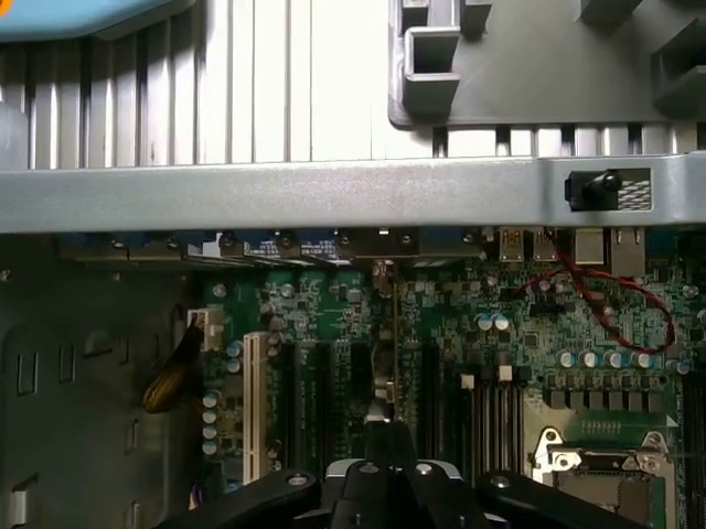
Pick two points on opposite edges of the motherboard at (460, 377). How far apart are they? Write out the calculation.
Physical span ≈ 28.3 cm
Opposite edges: (204, 374), (698, 380)
Span in the image = √((698 - 204)² + (380 - 374)²) = 494 px
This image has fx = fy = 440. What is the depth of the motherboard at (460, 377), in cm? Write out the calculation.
Depth = focal length · physical span / span in the image = 440 · 28.3 / 494 = 25.2 cm
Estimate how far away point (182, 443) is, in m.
0.250
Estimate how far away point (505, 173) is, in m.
0.103
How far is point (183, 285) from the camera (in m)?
0.254
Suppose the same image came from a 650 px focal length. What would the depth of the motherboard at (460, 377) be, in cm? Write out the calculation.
Depth = focal length · physical span / span in the image = 650 · 28.3 / 494 = 37.2 cm
